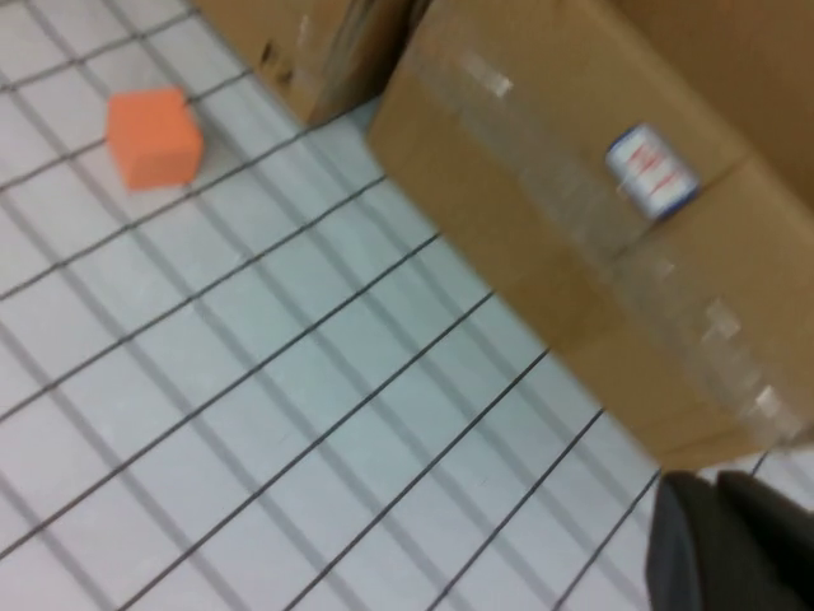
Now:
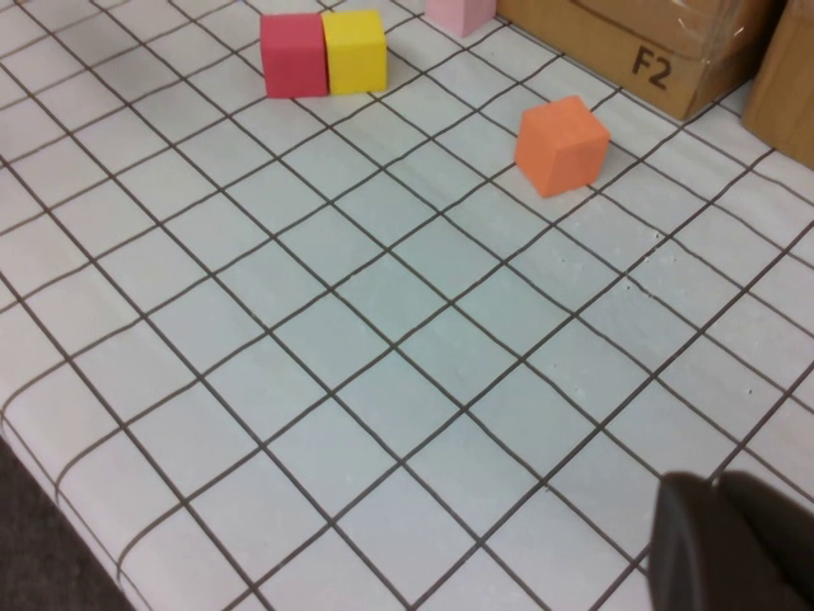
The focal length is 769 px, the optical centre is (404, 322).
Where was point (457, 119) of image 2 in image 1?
[48, 65]
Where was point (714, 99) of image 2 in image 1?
[340, 110]
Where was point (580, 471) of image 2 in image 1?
[80, 518]
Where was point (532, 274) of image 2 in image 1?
[90, 283]
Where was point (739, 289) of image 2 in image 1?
[304, 327]
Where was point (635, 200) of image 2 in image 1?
[229, 209]
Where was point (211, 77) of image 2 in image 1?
out of view
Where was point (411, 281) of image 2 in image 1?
out of view
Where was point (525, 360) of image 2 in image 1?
[54, 388]
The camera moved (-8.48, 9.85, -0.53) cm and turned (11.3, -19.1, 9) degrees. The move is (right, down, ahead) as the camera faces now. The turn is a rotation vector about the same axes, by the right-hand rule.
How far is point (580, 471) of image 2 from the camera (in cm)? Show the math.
Same point in image 1: (80, 518)
Lens distortion: small
Without the rotation = (80, 518) rotated by (-11.3, 19.1, -9) degrees = (386, 699)
Shift in y = 699 - 471 = 228 px
Pixels from centre = 699 - 322 = 377 px
Depth = (focal length × move down - pixels from centre × move ahead) / shift = (769 × 9.85 - 377 × (-0.53)) / 228 = (7574.65 - (-199.81)) / 228 = 7774.46 / 228 = 34.1 cm
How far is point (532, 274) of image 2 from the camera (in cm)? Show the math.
Same point in image 1: (90, 283)
Lens distortion: small
Without the rotation = (90, 283) rotated by (-11.3, 19.1, -9) degrees = (369, 461)
Shift in y = 461 - 274 = 187 px
Pixels from centre = 461 - 322 = 139 px
Depth = (focal length × move down - pixels from centre × move ahead) / shift = (769 × 9.85 - 139 × (-0.53)) / 187 = (7574.65 - (-73.67)) / 187 = 7648.32 / 187 = 40.9 cm
